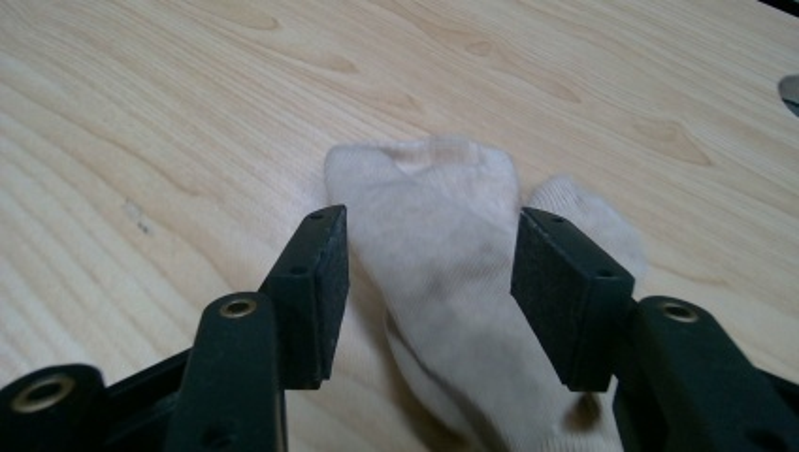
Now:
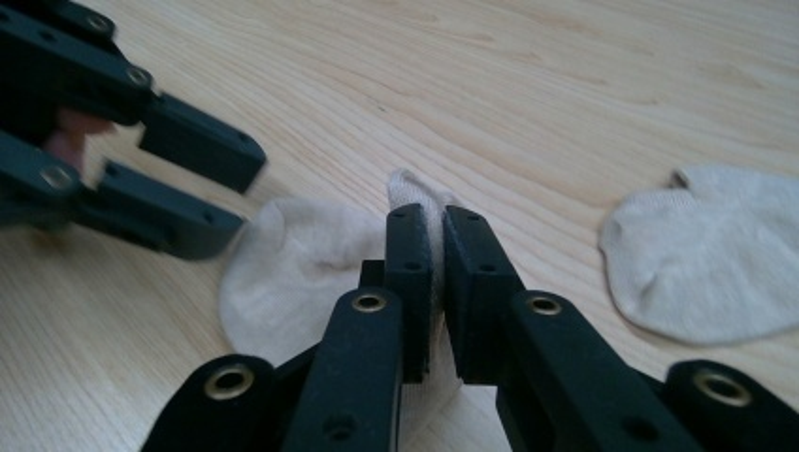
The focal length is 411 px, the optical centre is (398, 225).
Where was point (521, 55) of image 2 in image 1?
[392, 102]
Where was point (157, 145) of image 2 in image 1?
moved
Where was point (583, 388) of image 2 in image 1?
on the gripper
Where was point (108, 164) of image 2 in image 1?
moved
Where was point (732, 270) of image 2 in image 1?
out of view
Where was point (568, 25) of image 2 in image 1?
[469, 41]
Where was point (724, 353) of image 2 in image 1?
out of view
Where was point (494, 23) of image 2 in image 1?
[363, 36]
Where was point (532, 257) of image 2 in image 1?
out of view
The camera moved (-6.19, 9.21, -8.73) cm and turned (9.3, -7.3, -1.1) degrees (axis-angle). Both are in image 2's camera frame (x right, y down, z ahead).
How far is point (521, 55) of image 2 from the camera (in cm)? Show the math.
Same point in image 1: (392, 102)
Lens distortion: small
Without the rotation = (392, 102) rotated by (-9.3, 7.3, 1.1) degrees = (446, 172)
Disparity in y = 172 - 55 = 117 px
Pixels from centre = 172 - 225 = -53 px
Depth = (focal length * move down - pixels from centre * move ahead) / disparity = (411 * 9.21 - (-53) * (-8.73)) / 117 = (3785.31 - 462.69) / 117 = 3322.62 / 117 = 28.4 cm
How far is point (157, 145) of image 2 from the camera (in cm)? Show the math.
Same point in image 1: it moved, so can't triangulate
Depth by eye ~ 15.0 cm
